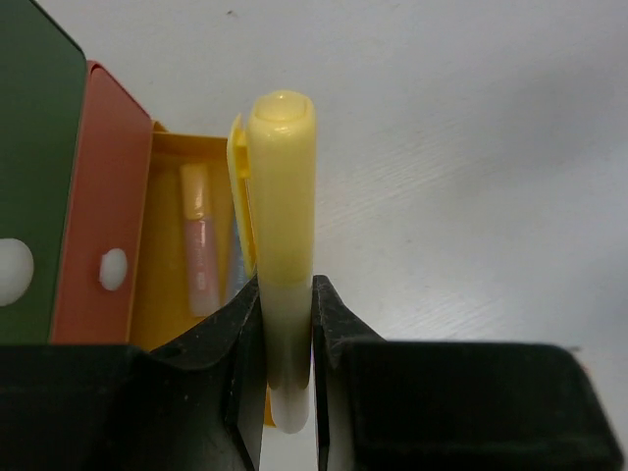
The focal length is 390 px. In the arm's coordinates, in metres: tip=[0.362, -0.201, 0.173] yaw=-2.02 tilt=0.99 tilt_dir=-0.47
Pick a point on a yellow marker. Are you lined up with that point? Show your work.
Yellow marker: at (271, 156)
Where the gripper would land if it went straight down: (292, 282)
Error right in the image ~ -0.003 m
Error up in the image ~ 0.024 m
Image right, in the arm's axes = (cos(yaw), sin(yaw)) = (cos(-2.02), sin(-2.02)) = (-0.434, -0.901)
Image up, in the arm's axes = (-sin(yaw), cos(yaw)) = (0.901, -0.434)
Move = error right * image right + error up * image up = -0.003 * (-0.434, -0.901) + 0.024 * (0.901, -0.434) = (0.023, -0.008) m
Goal = tip + move = (0.362, -0.201) + (0.023, -0.008) = (0.385, -0.209) m
Length of the move = sqrt(0.023**2 + (-0.008)**2) = 0.024 m
Lined up (within 0.02 m)? 0.024 >= 0.02, so no
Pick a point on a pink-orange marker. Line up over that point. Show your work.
Pink-orange marker: at (203, 289)
Where the gripper would land if it went straight down: (292, 282)
Error right in the image ~ -0.069 m
Error up in the image ~ -0.007 m
Image right, in the arm's axes = (cos(yaw), sin(yaw)) = (cos(-2.02), sin(-2.02)) = (-0.434, -0.901)
Image up, in the arm's axes = (-sin(yaw), cos(yaw)) = (0.901, -0.434)
Move = error right * image right + error up * image up = -0.069 * (-0.434, -0.901) + (-0.007) * (0.901, -0.434) = (0.024, 0.065) m
Goal = tip + move = (0.362, -0.201) + (0.024, 0.065) = (0.386, -0.136) m
Length of the move = sqrt(0.024**2 + 0.065**2) = 0.069 m
Lined up before moving (within 0.02 m)? 0.069 >= 0.02, so no
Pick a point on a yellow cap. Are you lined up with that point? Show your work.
Yellow cap: at (194, 179)
Where the gripper would land if it went straight down: (292, 282)
Error right in the image ~ -0.076 m
Error up in the image ~ 0.075 m
Image right, in the arm's axes = (cos(yaw), sin(yaw)) = (cos(-2.02), sin(-2.02)) = (-0.434, -0.901)
Image up, in the arm's axes = (-sin(yaw), cos(yaw)) = (0.901, -0.434)
Move = error right * image right + error up * image up = -0.076 * (-0.434, -0.901) + 0.075 * (0.901, -0.434) = (0.101, 0.036) m
Goal = tip + move = (0.362, -0.201) + (0.101, 0.036) = (0.463, -0.165) m
Length of the move = sqrt(0.101**2 + 0.036**2) = 0.107 m
Lined up (within 0.02 m)? 0.107 >= 0.02, so no
